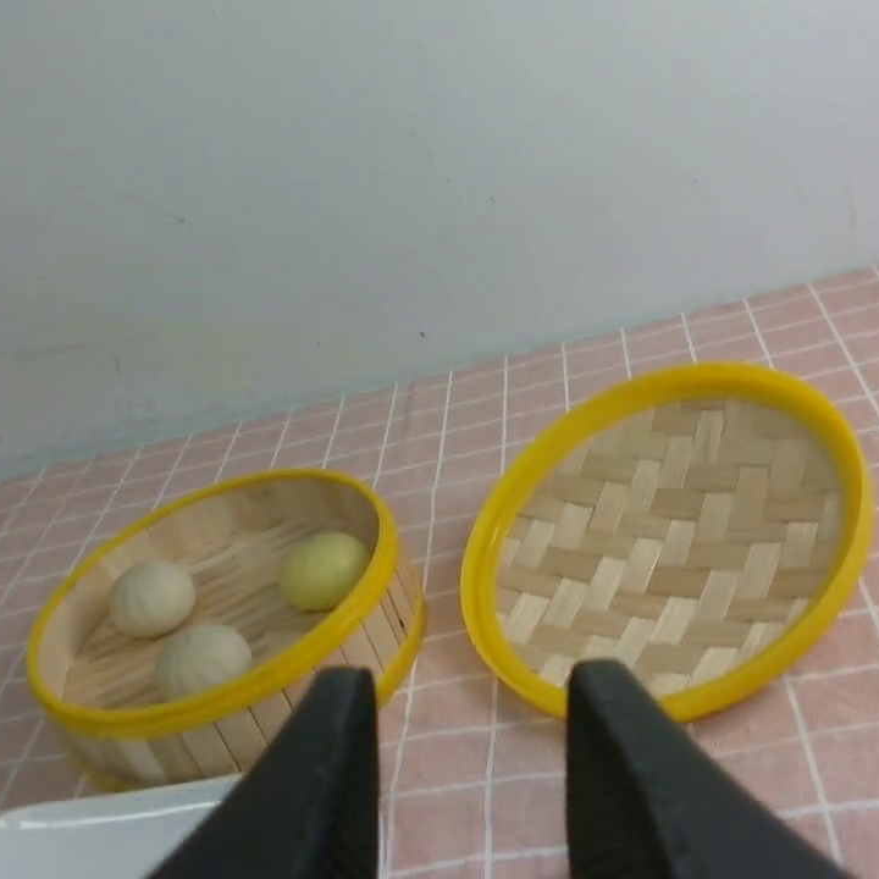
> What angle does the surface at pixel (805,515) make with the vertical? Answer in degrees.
59
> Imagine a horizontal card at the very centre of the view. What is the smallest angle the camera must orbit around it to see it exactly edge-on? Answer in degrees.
28
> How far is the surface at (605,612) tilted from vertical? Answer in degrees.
79
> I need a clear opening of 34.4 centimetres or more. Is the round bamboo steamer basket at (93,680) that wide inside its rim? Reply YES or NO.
NO
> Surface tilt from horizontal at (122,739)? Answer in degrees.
87
